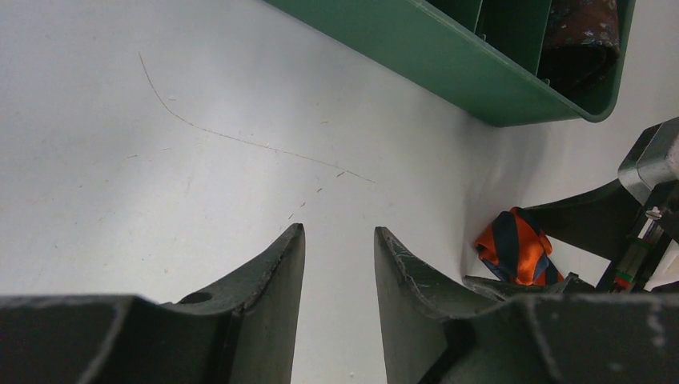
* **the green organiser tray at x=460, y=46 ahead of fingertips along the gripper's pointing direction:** 10.8 centimetres
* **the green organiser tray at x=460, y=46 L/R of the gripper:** right
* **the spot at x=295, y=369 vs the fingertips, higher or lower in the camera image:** lower
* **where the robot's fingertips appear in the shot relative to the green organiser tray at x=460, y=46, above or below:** below
